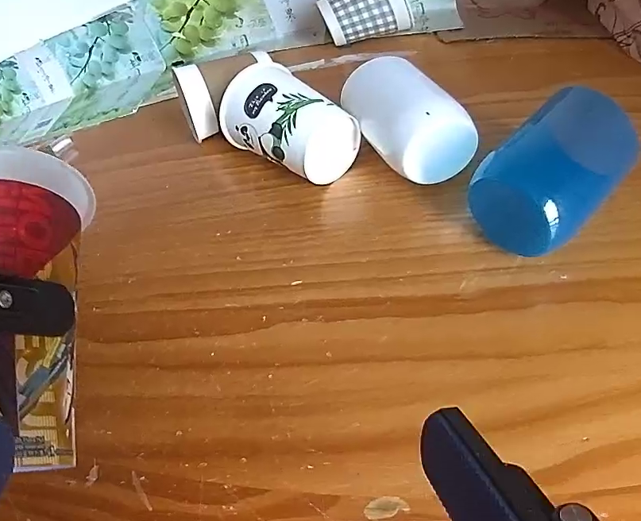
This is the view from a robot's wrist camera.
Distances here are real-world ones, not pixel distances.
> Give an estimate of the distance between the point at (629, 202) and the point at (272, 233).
about 23.9 centimetres
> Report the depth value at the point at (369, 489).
about 20.0 centimetres
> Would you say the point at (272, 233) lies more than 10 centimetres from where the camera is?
yes
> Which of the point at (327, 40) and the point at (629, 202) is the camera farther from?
the point at (327, 40)
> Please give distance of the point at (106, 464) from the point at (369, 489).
about 14.1 centimetres
